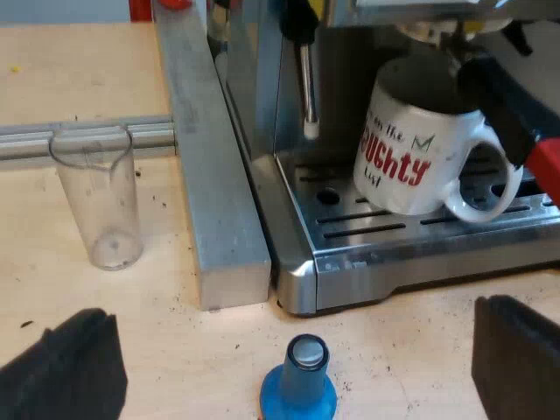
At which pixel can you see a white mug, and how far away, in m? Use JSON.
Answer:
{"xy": [420, 149], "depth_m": 0.362}

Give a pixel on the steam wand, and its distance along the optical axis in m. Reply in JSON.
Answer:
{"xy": [307, 87], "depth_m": 0.403}

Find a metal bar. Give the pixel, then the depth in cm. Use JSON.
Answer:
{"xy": [211, 176], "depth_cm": 42.1}

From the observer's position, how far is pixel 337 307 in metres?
0.41

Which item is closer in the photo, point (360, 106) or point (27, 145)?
point (360, 106)

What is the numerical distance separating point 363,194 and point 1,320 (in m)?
0.28

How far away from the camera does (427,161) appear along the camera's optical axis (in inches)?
14.50

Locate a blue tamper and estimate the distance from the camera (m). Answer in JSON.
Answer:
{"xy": [299, 385], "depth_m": 0.307}

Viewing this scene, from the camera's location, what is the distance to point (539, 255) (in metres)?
0.43

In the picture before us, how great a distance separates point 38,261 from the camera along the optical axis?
0.41 m

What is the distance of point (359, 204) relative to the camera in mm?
415

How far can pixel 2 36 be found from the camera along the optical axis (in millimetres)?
628

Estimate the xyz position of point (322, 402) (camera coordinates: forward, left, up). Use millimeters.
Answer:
(326, -22, -110)

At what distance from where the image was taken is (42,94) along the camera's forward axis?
1.827 feet

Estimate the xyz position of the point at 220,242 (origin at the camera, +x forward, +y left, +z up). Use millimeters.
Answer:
(374, 47, -14)

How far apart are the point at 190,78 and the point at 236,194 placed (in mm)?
171

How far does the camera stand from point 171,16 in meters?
0.60

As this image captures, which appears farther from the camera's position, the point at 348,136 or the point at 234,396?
the point at 348,136

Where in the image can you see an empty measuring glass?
(98,201)

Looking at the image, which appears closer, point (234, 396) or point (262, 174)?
point (234, 396)

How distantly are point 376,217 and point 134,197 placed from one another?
0.598ft

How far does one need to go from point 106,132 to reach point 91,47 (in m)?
0.30
